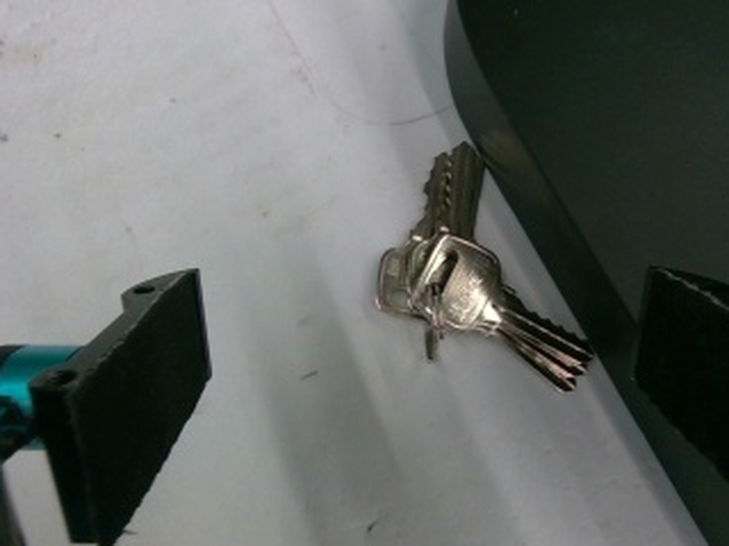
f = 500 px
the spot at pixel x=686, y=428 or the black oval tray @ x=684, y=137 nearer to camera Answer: the spot at pixel x=686, y=428
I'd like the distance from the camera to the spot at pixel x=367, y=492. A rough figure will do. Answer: ~0.13 m
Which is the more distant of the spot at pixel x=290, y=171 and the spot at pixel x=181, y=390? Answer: the spot at pixel x=290, y=171
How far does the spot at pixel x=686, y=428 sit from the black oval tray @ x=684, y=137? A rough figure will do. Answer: ~0.10 m
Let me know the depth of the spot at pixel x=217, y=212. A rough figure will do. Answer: ~0.15 m
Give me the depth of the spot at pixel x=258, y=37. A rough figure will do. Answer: ~0.16 m
